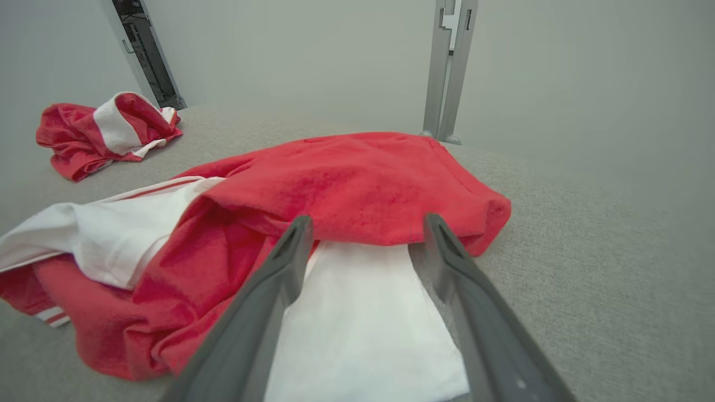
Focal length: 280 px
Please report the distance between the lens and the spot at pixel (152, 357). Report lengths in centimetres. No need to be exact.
Maybe 14 centimetres.
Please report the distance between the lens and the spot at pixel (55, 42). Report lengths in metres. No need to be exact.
Around 0.61 metres.
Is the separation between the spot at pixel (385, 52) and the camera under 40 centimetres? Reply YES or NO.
NO
